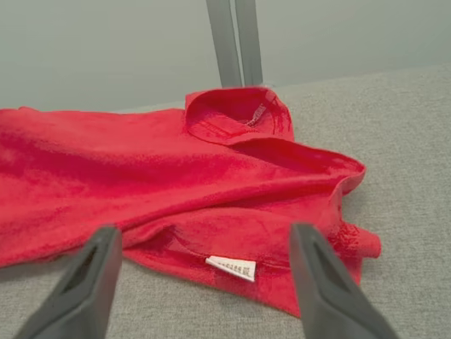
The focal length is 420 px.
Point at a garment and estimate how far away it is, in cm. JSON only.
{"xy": [195, 176], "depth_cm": 29.6}
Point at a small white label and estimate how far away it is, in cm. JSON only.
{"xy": [241, 267], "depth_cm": 22.9}
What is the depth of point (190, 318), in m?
0.232
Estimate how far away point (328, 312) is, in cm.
8.2
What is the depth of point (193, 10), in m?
0.673
